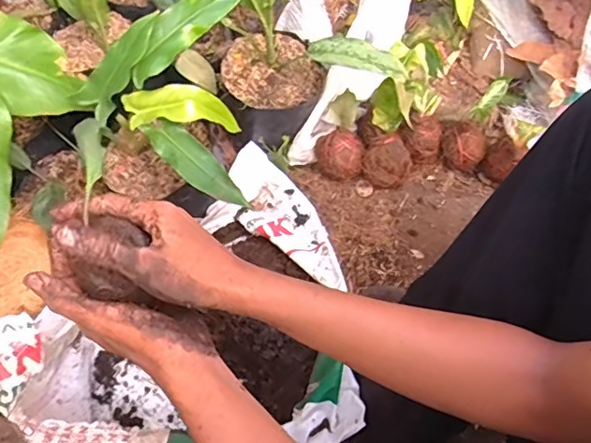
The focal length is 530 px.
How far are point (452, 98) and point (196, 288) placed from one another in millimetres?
629

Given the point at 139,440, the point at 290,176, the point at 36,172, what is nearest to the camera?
the point at 139,440

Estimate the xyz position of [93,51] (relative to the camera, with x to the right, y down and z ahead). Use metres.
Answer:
(-0.304, -0.256, 0.818)

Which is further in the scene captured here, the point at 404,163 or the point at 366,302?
the point at 404,163

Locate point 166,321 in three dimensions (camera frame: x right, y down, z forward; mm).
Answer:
(-98, 76, 413)

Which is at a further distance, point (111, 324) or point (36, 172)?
point (36, 172)

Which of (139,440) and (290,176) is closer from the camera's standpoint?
(139,440)

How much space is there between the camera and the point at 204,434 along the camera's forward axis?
393 mm

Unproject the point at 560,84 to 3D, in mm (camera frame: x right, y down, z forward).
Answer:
(396, -204, 764)

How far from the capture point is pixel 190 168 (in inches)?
24.40

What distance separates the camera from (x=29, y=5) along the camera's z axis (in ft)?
2.859

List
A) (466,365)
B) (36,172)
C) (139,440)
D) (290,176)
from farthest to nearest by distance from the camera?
1. (290,176)
2. (36,172)
3. (139,440)
4. (466,365)

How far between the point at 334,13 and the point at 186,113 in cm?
47.2

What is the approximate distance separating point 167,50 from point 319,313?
37.3 cm

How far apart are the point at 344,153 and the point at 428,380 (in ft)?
1.494

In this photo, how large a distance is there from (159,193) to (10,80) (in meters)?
0.210

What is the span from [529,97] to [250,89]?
18.10 inches

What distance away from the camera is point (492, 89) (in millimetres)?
736

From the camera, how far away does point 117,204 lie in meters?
0.423

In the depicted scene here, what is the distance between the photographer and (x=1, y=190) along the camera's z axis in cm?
59.9

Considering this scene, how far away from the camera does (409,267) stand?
0.774m

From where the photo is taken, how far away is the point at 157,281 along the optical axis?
38.6 cm

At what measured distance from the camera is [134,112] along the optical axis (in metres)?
0.630
